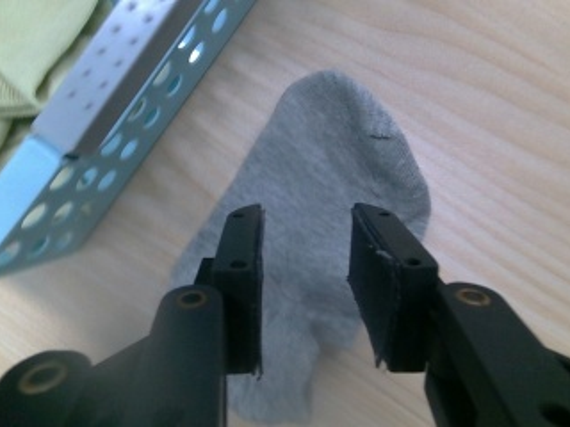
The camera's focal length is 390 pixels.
Operator: Pixel (296, 241) is less than 11 cm from camera, true?
a) Yes b) No
Robot: b
Operator: Give the depth of pixel (499, 70) relative to the camera.
a) 5.7 cm b) 3.3 cm c) 16.5 cm d) 9.7 cm
Robot: c
Operator: Estimate the real-world distance between the grey sock near (325, 258) and pixel (303, 257). [centimeters]
Robot: 0.9 cm
